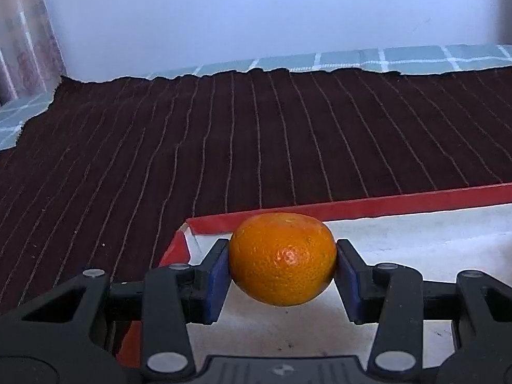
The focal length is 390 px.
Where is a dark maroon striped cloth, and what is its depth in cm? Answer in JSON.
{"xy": [286, 132], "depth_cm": 35.4}
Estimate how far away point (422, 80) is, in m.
0.406
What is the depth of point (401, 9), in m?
0.711
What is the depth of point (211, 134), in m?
0.371
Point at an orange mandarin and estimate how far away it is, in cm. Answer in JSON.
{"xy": [283, 257], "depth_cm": 12.4}
